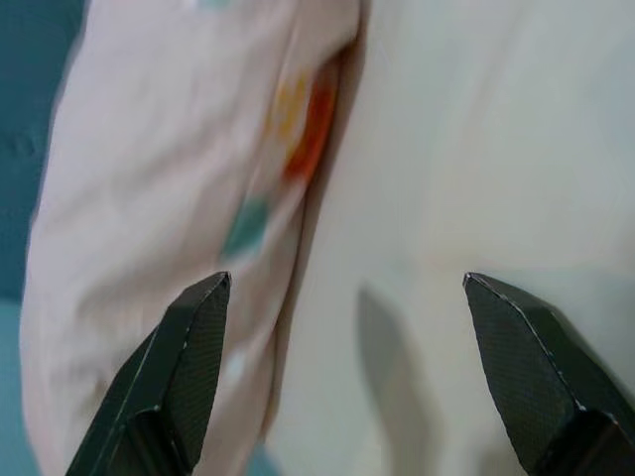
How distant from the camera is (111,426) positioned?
65 millimetres

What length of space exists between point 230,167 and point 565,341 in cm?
13.5

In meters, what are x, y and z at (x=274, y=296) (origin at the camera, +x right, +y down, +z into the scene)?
(-0.024, 0.035, 0.224)

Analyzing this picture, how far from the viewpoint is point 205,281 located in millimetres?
109

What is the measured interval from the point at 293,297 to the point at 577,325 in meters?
0.154

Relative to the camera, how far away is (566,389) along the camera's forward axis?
0.226ft

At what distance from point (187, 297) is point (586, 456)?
83 millimetres

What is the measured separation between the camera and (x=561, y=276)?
0.101m

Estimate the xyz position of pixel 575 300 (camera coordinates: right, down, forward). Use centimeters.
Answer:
(6.4, 1.7, 9.9)

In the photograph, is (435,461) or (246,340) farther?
(246,340)

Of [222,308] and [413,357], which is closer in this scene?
[222,308]

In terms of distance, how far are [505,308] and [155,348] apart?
0.075m

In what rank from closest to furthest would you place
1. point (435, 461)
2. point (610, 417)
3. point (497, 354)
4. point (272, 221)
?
point (610, 417)
point (497, 354)
point (435, 461)
point (272, 221)

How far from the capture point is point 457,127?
0.439ft

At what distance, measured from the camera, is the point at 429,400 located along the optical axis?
0.435 ft

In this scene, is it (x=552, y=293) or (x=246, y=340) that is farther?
(x=246, y=340)

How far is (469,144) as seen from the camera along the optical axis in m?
0.129

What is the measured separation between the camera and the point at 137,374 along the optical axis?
74 mm

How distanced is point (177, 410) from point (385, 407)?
10.1 centimetres

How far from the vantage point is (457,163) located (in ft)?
0.434

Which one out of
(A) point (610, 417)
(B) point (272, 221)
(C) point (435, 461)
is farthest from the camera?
(B) point (272, 221)

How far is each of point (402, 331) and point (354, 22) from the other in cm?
15.3

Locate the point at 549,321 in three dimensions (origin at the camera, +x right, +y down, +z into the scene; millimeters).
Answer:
(46, 18, 81)
